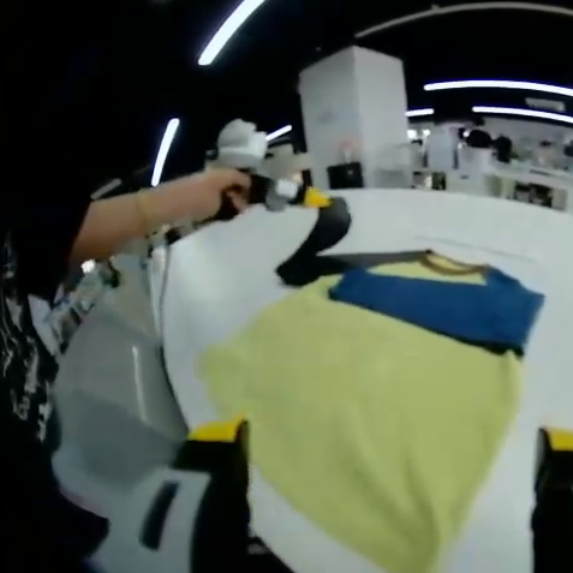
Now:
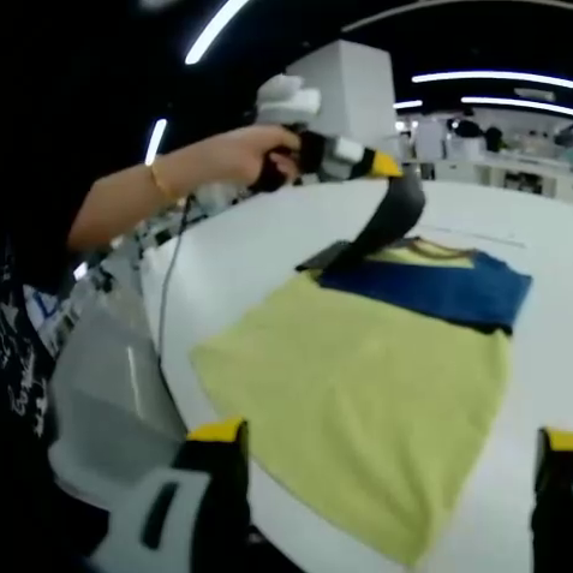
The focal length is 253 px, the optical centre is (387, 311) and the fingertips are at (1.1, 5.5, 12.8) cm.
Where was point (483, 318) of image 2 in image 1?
[494, 338]
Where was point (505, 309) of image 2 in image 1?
[516, 329]
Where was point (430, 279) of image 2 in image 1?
[442, 295]
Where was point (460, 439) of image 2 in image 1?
[468, 457]
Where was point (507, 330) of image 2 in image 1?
[518, 351]
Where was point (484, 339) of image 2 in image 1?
[495, 359]
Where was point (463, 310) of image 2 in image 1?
[473, 329]
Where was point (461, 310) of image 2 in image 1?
[472, 329]
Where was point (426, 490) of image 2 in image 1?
[433, 509]
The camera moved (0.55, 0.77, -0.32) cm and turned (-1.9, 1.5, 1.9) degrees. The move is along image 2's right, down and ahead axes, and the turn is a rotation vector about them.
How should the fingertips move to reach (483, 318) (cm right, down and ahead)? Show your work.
Match in image 1: (494, 338)
Lens distortion: small
Corrected for the turn = (494, 338) rotated by (1.9, -1.5, -1.9) degrees = (487, 326)
Parallax in y = 326 - 318 = 8 px, too small to triangulate
Estimated depth: about 28.0 cm
Right of the camera: about 11.2 cm
Down from the camera: about 0.9 cm
Offset = (right, down, depth) - fingertips = (11.2, 0.9, 28.0) - (1.1, 5.5, 12.8) = (10.1, -4.6, 15.2) cm
Would closing now pinch that exact spot? no
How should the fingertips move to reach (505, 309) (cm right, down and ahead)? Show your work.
Match in image 1: (516, 329)
Lens distortion: too large to triangulate
Estimated depth: about 28.8 cm
Right of the camera: about 14.5 cm
Down from the camera: about -0.2 cm
Offset = (right, down, depth) - fingertips = (14.5, -0.2, 28.8) - (1.1, 5.5, 12.8) = (13.4, -5.7, 16.0) cm
Would closing now pinch that exact spot? no
